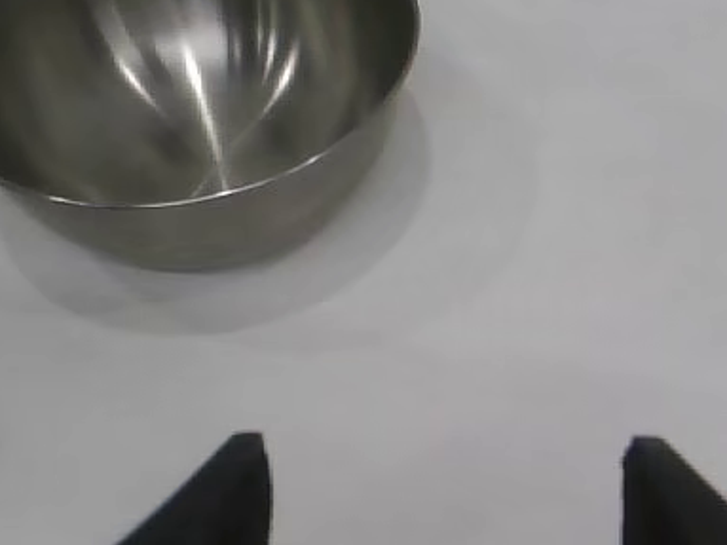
In this image, the depth of the point at x=490, y=479 is roughly 358 millimetres.
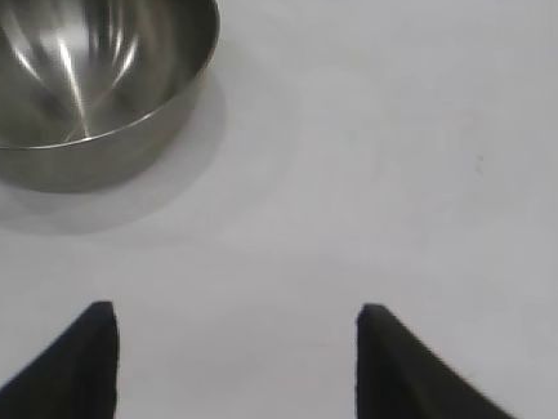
In this image, the depth of the point at x=486, y=206 is roughly 424 millimetres.
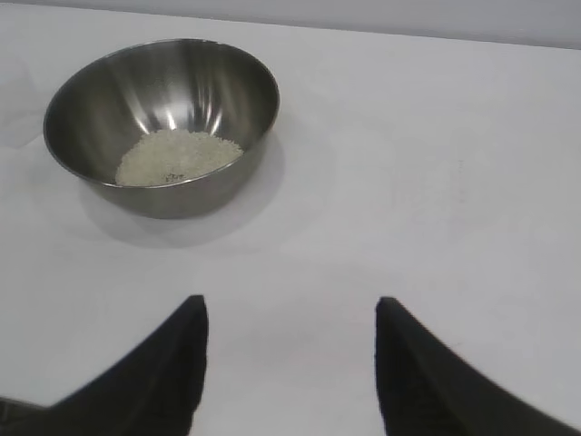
In this image, the depth of the point at x=394, y=30 is roughly 694 millimetres.
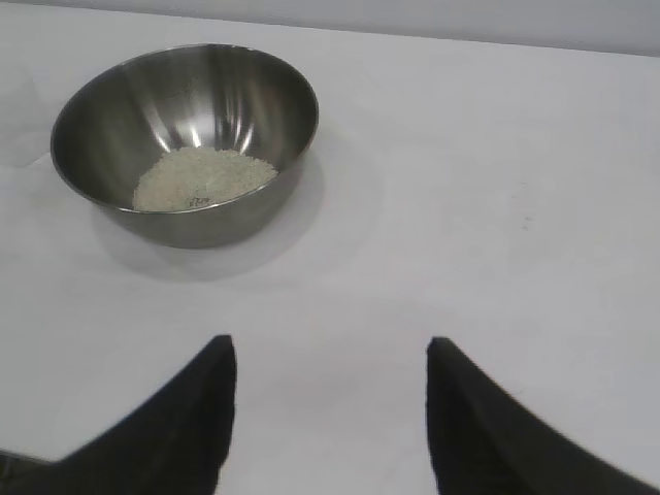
In this image, the depth of the point at x=258, y=376 is roughly 354 millimetres.
